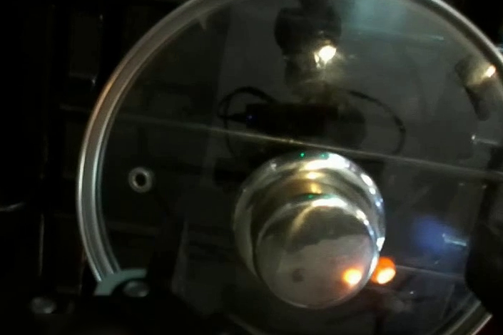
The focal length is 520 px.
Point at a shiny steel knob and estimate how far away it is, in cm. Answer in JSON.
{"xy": [310, 207], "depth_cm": 17.6}
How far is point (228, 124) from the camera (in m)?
0.22
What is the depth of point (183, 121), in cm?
21.9
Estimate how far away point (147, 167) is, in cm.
22.6
